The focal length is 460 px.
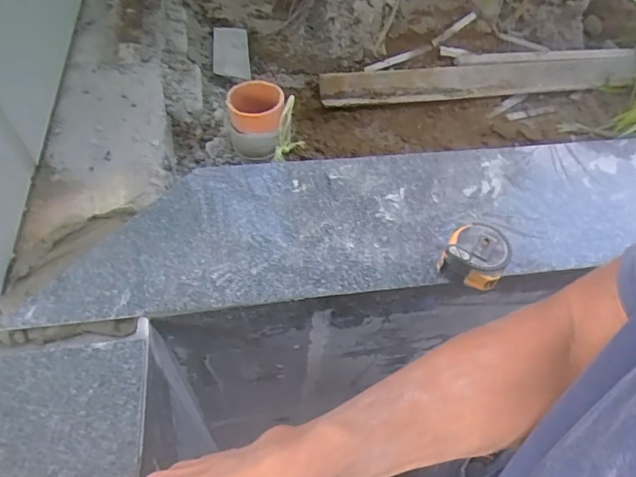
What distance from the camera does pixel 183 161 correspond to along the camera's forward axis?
29.00 inches

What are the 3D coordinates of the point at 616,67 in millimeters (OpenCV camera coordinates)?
(609, -348, 942)

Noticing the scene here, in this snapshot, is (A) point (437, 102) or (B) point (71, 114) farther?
(A) point (437, 102)

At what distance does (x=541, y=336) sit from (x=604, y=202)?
425 millimetres

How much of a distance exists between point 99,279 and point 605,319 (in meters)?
0.476

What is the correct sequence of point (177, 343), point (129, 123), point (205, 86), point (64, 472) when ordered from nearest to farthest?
point (64, 472) < point (177, 343) < point (129, 123) < point (205, 86)

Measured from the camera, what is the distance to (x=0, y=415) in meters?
0.424

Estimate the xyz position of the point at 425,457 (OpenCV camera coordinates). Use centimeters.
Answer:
(7.1, 14.5, 30.6)

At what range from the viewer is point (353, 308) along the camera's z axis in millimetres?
552

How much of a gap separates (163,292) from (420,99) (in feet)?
2.043

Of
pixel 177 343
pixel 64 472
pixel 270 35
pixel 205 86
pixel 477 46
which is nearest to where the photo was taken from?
pixel 64 472

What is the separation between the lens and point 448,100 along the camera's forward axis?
896 mm

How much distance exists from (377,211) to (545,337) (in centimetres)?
31.5

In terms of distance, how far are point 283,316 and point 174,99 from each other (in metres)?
0.448

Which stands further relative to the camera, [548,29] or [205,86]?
[548,29]

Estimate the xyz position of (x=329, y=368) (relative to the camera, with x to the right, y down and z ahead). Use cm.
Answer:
(1.8, 20.0, 71.2)

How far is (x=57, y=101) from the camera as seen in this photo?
73.9cm

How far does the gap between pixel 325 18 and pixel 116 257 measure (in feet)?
2.512

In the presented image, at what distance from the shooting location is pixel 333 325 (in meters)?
0.588

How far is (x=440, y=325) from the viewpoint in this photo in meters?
0.643

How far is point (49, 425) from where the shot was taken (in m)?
0.422

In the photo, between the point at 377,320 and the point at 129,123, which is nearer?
the point at 377,320

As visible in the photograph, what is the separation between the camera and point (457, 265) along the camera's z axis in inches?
20.17
